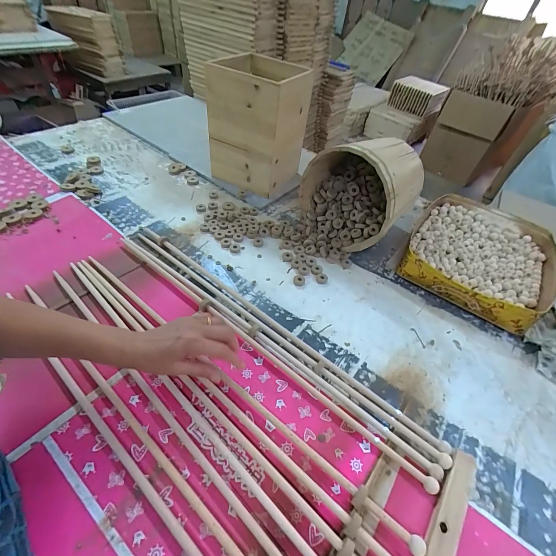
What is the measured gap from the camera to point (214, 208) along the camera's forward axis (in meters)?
0.747

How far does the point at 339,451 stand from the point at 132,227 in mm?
634

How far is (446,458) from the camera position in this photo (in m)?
0.386

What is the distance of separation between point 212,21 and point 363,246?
46.17 inches

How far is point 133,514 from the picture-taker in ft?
1.077

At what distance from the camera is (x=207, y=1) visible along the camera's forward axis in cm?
102.6

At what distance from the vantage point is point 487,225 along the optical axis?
2.463ft

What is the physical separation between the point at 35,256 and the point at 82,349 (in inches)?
14.00

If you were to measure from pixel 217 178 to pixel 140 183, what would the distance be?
0.217 meters

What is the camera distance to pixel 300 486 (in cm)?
36.2

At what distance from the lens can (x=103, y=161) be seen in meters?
0.853

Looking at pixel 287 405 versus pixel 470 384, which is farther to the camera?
pixel 470 384

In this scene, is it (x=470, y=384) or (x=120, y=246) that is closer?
(x=470, y=384)

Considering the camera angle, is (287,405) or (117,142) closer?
(287,405)

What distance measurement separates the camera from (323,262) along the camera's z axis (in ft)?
2.137

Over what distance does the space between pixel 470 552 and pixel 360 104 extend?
96.49 inches

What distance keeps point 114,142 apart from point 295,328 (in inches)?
35.65

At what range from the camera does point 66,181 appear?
0.750 meters

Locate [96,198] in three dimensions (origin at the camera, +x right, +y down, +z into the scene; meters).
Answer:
(-0.469, -0.206, 0.731)

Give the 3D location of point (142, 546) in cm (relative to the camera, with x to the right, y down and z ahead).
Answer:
(-14.9, 29.7, 31.2)

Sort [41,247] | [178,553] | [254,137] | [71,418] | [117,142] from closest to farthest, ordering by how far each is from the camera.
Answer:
[178,553] → [71,418] → [41,247] → [254,137] → [117,142]

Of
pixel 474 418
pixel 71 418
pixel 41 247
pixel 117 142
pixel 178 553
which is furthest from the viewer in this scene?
pixel 117 142

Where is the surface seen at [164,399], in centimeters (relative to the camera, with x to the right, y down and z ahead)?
(-16.7, 17.9, 41.6)
